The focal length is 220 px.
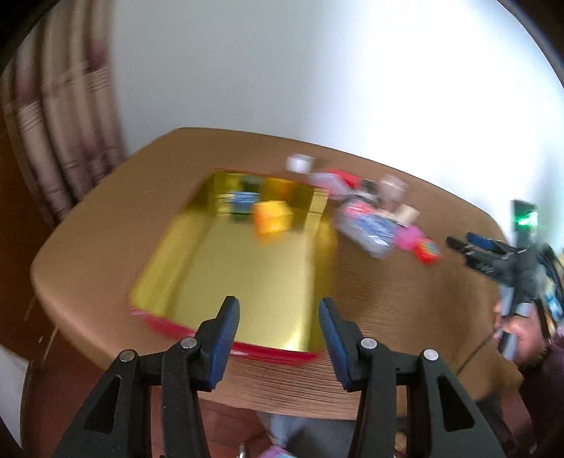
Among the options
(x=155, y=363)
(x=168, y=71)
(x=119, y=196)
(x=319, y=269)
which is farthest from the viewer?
(x=168, y=71)

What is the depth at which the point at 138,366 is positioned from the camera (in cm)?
6.9

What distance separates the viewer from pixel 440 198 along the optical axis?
0.505m

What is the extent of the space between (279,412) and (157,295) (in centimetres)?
19.5

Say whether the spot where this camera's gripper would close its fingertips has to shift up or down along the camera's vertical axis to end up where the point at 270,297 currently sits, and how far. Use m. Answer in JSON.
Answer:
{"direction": "down", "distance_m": 0.035}

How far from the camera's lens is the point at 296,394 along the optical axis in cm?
19.9

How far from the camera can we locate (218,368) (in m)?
0.083

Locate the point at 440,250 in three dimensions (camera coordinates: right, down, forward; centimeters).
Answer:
(33.7, 2.2, 37.2)

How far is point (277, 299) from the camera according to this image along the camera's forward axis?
262mm

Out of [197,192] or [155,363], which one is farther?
[197,192]

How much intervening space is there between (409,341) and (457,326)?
0.122m

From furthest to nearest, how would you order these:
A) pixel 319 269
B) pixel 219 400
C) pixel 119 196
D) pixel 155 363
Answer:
1. pixel 119 196
2. pixel 319 269
3. pixel 219 400
4. pixel 155 363

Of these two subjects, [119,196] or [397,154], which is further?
[397,154]

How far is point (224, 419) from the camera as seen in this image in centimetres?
54.3

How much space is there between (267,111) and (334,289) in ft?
1.609

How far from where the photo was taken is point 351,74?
1.302ft

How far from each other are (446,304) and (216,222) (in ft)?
1.369

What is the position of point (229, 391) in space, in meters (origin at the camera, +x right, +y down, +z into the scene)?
(-0.056, 0.166, 0.193)

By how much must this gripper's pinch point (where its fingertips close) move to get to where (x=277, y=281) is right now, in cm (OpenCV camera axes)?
(-0.4, 1.8, 14.7)

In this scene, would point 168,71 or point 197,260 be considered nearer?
point 197,260

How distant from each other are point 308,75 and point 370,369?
0.581 metres

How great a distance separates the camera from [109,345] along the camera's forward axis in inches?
7.54

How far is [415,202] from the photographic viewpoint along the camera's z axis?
18.31 inches

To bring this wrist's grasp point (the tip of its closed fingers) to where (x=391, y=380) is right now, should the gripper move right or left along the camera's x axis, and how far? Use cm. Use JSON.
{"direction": "right", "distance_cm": 3.6}

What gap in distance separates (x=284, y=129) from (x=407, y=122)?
342 mm

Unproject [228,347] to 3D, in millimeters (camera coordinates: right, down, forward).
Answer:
(-27, 55, 100)

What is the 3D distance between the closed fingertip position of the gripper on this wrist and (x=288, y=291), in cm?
14.4
